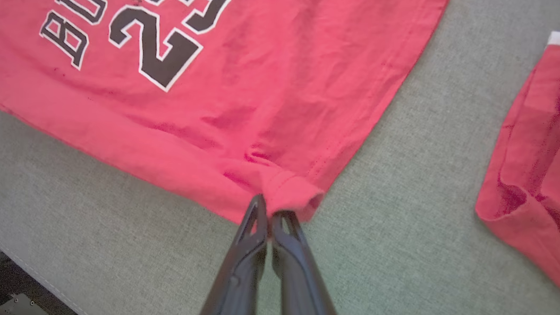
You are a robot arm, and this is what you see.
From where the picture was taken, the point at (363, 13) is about 19.5 centimetres away.
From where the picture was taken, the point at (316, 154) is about 16.8 centimetres away.
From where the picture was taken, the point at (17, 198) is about 19.4 centimetres away.
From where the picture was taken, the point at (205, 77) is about 18.7 centimetres away.
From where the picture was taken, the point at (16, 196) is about 19.4 centimetres away.
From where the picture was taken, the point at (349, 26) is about 19.3 centimetres away.
